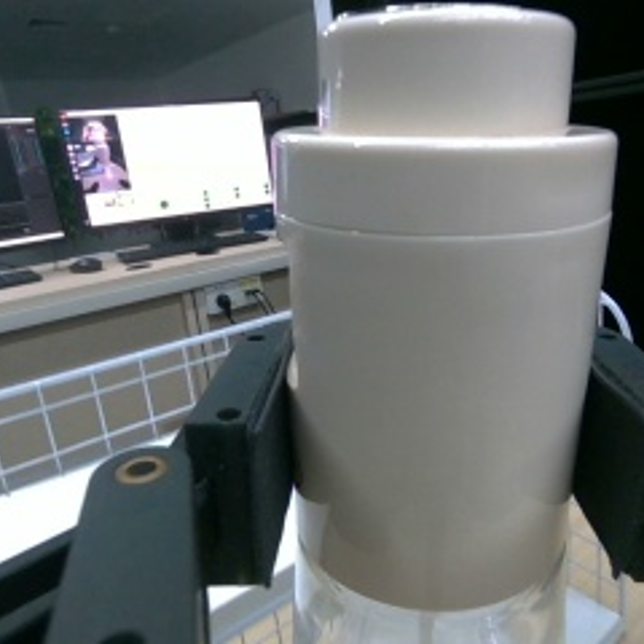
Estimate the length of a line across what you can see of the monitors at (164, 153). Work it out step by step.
Actual size ≈ 33.5 cm
Edge pixels: (161, 106), (170, 216)
Apparent size = √((170 - 161)² + (216 - 106)²) = 110 px
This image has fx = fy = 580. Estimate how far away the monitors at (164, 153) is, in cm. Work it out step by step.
Distance from the camera = focal length · actual size / apparent size = 580 · 33.5 / 110 = 176.6 cm
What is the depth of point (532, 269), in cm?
6.7
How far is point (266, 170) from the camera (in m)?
1.975
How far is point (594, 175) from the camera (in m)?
0.068
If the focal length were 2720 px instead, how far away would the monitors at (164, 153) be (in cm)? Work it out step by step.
Distance from the camera = focal length · actual size / apparent size = 2720 · 33.5 / 110 = 828.4 cm
